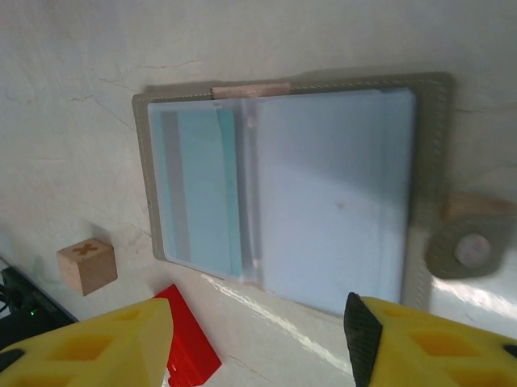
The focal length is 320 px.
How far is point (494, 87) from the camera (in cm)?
9.8
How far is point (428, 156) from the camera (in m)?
0.113
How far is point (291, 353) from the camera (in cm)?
17.5
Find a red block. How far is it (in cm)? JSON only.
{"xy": [192, 362], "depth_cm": 20.2}
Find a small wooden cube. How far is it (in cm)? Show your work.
Position in the image: (86, 264)
Edge pixels: (61, 277), (113, 256)
Size in pixels = sqrt((113 - 61)**2 + (277 - 256)**2) = 56 px
Real size ~ 4.2 cm
Distance = focal length * real size / size in pixels = 320 * 4.2 / 56 = 24.0 cm
